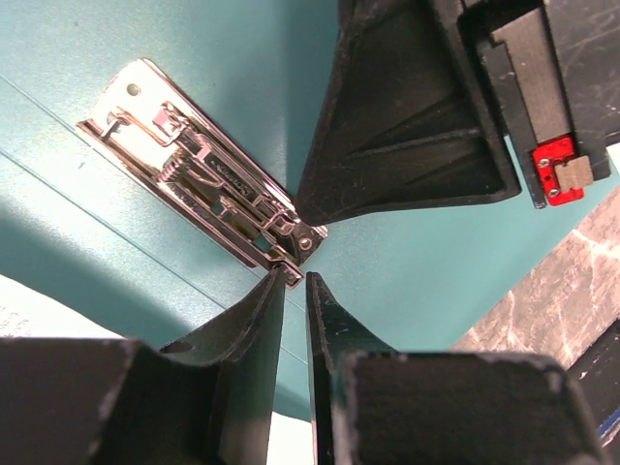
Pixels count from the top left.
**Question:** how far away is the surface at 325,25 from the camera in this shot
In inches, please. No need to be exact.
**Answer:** approximately 5 inches

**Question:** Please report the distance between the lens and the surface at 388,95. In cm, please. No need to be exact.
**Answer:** approximately 11 centimetres

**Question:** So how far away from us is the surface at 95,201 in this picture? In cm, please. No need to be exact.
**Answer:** approximately 14 centimetres

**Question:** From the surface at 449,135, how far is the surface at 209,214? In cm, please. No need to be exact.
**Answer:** approximately 9 centimetres

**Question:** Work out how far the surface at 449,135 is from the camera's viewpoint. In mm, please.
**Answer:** approximately 106 millimetres

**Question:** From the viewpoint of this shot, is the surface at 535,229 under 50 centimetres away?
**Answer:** yes

